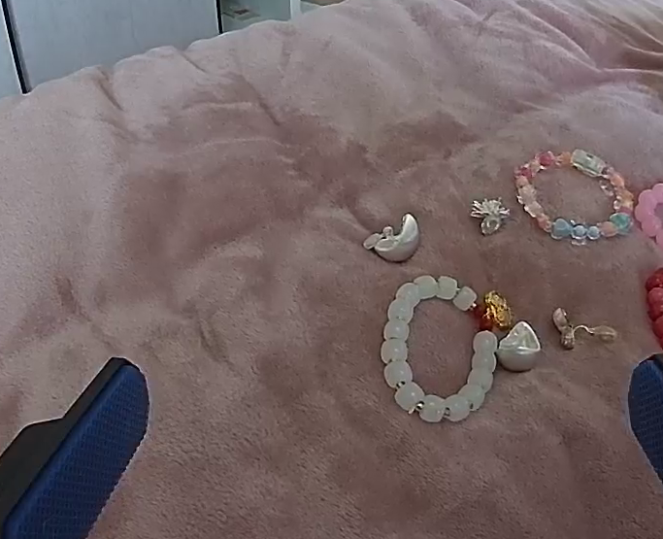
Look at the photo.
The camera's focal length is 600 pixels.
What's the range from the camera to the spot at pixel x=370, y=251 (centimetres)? 29 centimetres
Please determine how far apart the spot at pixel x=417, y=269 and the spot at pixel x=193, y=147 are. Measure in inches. 6 inches
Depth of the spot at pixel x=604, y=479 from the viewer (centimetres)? 19 centimetres
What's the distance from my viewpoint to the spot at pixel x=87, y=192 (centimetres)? 31 centimetres
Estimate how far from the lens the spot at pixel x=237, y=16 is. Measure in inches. 72 inches
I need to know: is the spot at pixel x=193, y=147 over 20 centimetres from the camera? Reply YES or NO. YES
